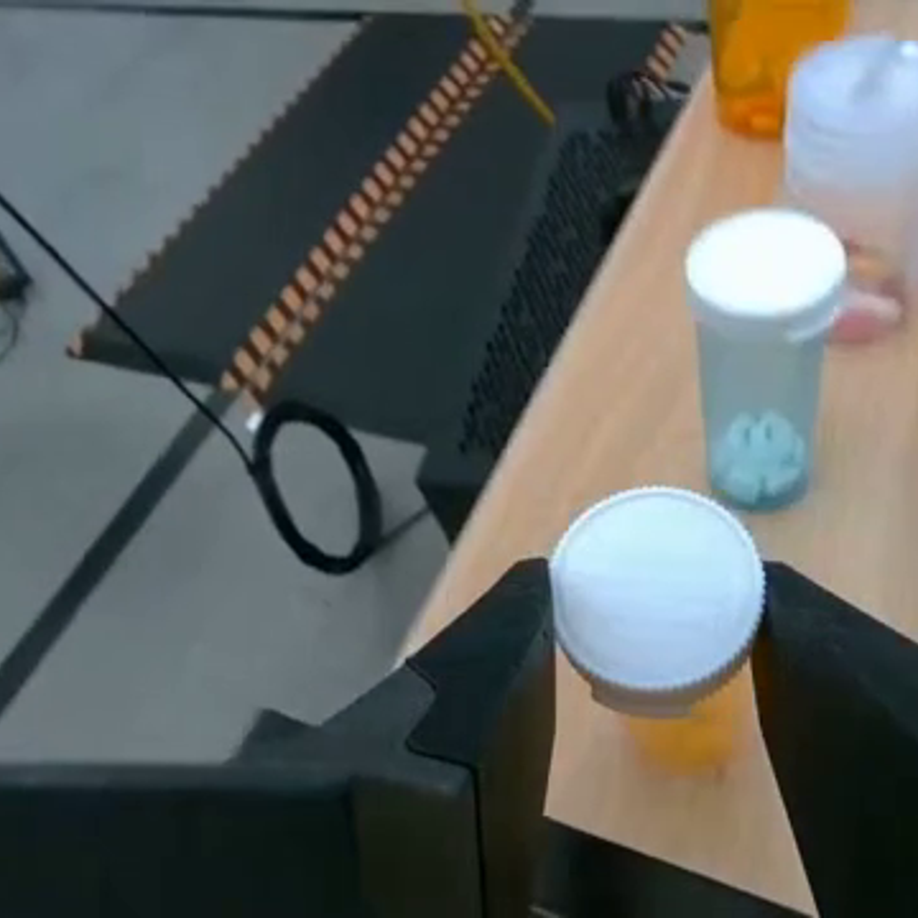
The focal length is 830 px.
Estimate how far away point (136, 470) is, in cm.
157.7
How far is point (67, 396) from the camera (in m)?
1.741
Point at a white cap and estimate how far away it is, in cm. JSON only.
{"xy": [656, 562], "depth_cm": 9.7}
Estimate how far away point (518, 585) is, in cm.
9.8
